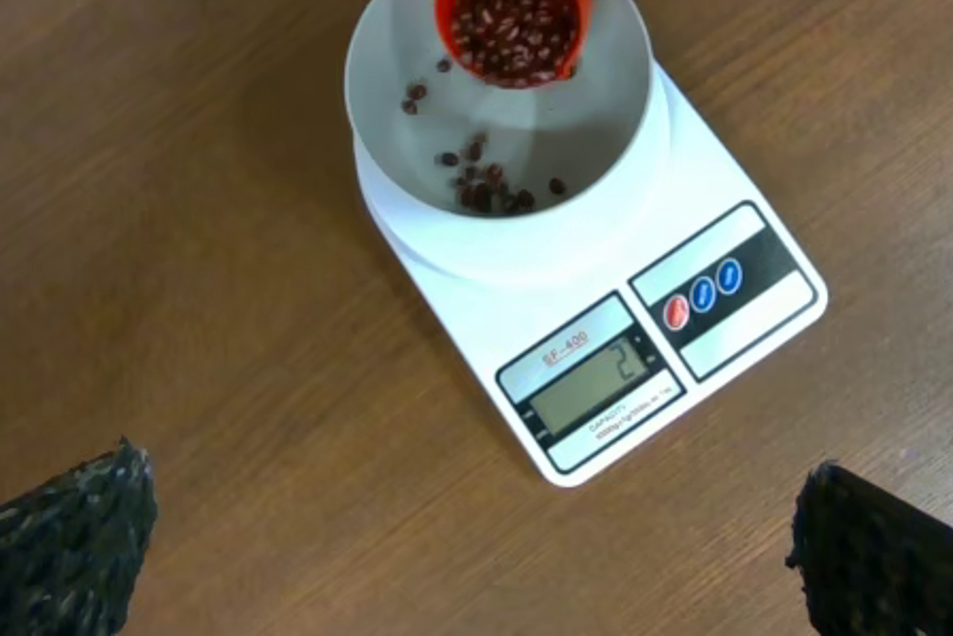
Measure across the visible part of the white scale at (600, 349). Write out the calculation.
True span ≈ 15.1 cm
Edges: (462, 352), (738, 168)
Apparent span = √((738 − 462)² + (352 − 168)²) = 332 px
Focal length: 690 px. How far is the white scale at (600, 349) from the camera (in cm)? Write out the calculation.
Distance from the camera = focal length × true span / apparent span = 690 × 15.1 / 332 = 31.4 cm
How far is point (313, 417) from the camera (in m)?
0.336
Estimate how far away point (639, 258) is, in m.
0.312
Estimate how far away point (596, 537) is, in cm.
31.4
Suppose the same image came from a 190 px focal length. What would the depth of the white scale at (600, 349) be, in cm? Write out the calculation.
Distance from the camera = focal length × true span / apparent span = 190 × 15.1 / 332 = 8.6 cm
